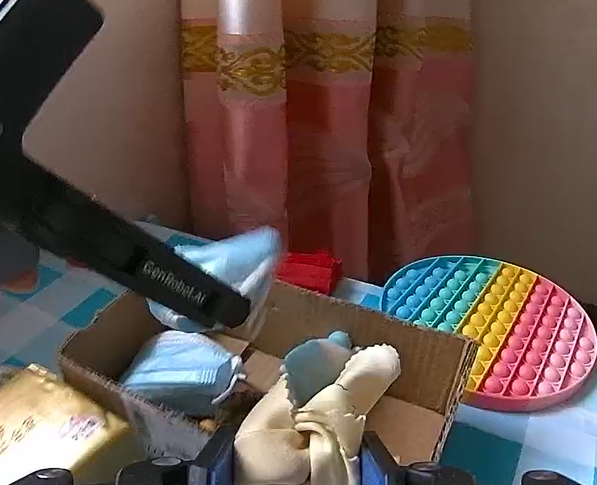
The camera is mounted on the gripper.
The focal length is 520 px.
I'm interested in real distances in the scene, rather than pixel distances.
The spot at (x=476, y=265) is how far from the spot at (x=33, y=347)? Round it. 42 cm
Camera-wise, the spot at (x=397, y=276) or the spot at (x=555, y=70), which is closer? the spot at (x=397, y=276)
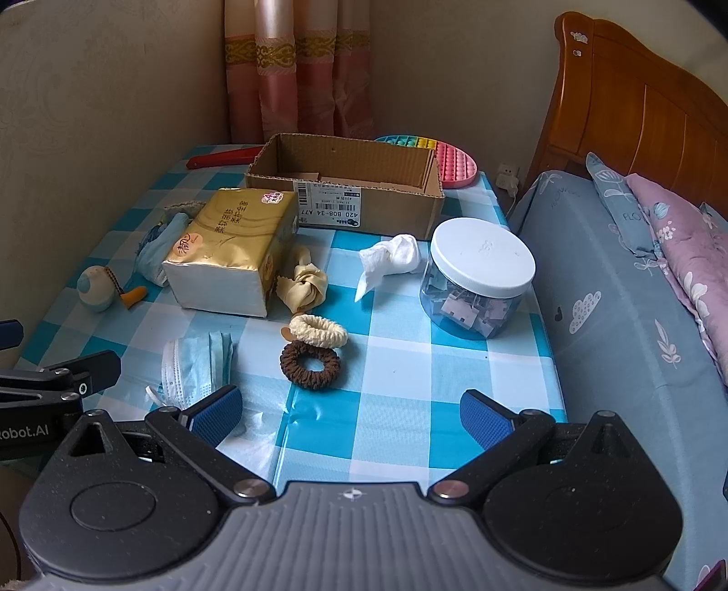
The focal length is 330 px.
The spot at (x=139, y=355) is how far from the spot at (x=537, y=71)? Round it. 133 cm
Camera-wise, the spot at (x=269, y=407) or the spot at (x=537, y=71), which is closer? the spot at (x=269, y=407)
